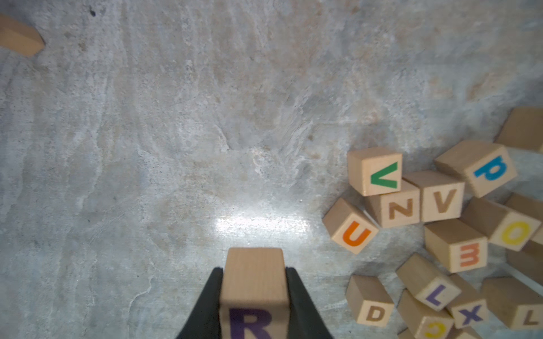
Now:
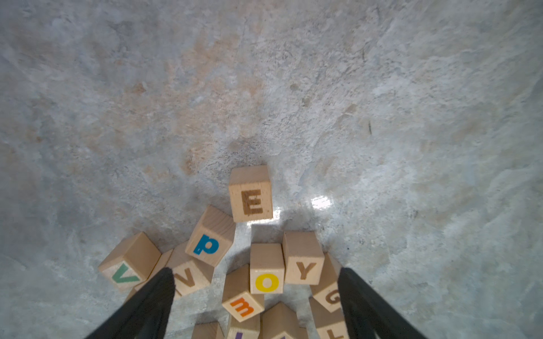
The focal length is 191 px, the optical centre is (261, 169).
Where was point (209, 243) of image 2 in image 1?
[497, 167]
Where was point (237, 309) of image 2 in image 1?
[461, 256]
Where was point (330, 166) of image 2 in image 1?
out of view
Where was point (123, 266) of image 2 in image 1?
[393, 166]
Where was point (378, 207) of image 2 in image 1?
out of view
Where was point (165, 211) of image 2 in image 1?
[417, 132]
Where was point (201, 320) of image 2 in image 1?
[360, 270]
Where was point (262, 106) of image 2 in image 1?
out of view
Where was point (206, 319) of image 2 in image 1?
[366, 271]
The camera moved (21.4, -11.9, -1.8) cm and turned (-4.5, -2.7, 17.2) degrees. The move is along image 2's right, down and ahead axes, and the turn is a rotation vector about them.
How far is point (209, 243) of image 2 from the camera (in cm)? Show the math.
In image 1: (497, 167)
Lens distortion: small
Without the rotation = (497, 167) rotated by (4.5, 2.7, -17.2) degrees = (511, 75)
Parallax in x = 511 − 209 = 302 px
Pixels from centre = 511 − 261 = 250 px
Depth = (focal length × move right − pixels from centre × move ahead) / parallax = (191 × 21.4 − 250 × (-1.8)) / 302 = (4087.4 − (-450)) / 302 = 4537.4 / 302 = 15.0 cm
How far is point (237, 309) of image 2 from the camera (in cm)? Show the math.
In image 1: (461, 256)
Lens distortion: small, but non-square pixels can throw off triangulation
Depth by eye ≈ 17.6 cm
